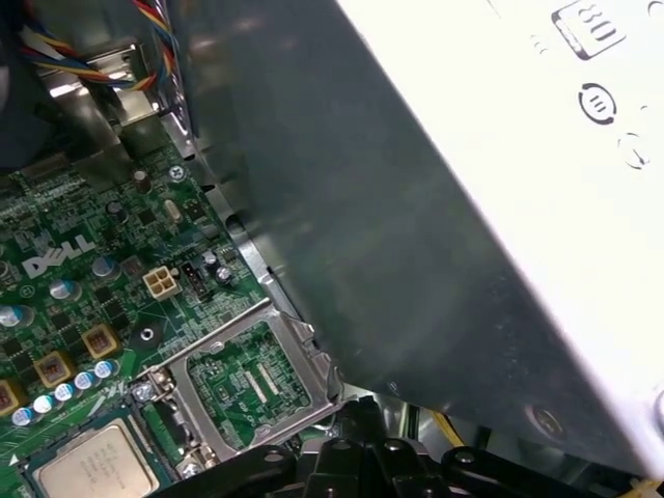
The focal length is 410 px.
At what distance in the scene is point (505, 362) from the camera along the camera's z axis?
0.201 feet

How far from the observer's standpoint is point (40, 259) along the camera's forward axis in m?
0.165

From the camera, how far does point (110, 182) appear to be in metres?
0.176

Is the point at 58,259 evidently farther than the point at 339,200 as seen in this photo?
Yes

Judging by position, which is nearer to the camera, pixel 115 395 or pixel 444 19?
pixel 444 19

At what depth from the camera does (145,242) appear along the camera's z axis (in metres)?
0.175

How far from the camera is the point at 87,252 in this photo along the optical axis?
0.169 meters

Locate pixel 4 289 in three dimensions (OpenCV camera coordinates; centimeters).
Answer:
(-12.9, 1.4, 15.9)

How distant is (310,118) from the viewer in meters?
0.076

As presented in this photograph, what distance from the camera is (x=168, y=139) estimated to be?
0.186 metres

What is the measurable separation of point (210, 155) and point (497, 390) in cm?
15.0

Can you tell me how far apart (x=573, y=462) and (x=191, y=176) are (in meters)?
0.236

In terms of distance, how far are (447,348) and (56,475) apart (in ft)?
0.499

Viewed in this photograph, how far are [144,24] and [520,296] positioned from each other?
15.2 cm

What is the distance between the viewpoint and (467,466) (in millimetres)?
98

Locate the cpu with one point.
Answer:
[93, 471]

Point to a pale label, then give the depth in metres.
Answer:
[580, 93], 0.057 metres

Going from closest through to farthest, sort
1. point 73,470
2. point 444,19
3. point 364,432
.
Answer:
point 444,19 → point 364,432 → point 73,470

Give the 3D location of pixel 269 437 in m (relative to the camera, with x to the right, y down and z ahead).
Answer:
(-0.026, 0.076, 0.169)
